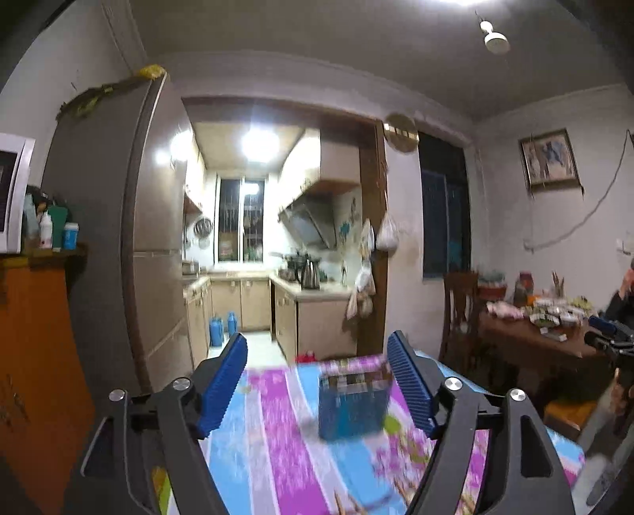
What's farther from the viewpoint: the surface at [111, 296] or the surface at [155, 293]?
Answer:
surface at [155, 293]
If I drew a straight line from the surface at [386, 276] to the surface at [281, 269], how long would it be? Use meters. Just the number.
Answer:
1.49
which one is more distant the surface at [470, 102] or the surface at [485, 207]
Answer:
surface at [485, 207]
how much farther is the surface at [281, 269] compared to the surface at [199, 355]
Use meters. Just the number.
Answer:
1.04
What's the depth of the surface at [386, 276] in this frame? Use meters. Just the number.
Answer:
1.68
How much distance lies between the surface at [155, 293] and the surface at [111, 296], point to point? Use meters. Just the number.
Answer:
0.20
